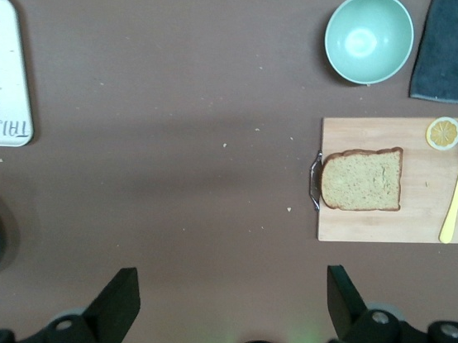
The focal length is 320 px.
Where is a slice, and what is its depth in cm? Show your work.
Position in the image: (360, 178)
Edge pixels: (322, 178), (400, 178)
Size in the image = 400 - 322 = 78 px
Physical size ≈ 14.5 cm
Distance = focal length × physical size / size in the image = 320 × 14.5 / 78 = 59.5 cm
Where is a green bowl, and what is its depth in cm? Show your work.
Position in the image: (369, 34)
Edge pixels: (338, 7), (399, 68)
Size in the image = √((399 - 338)² + (68 - 7)²) = 86 px
Physical size ≈ 13.3 cm
Distance = focal length × physical size / size in the image = 320 × 13.3 / 86 = 49.5 cm
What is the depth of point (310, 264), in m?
0.64
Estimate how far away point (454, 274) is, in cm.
62.6
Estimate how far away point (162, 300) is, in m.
0.68
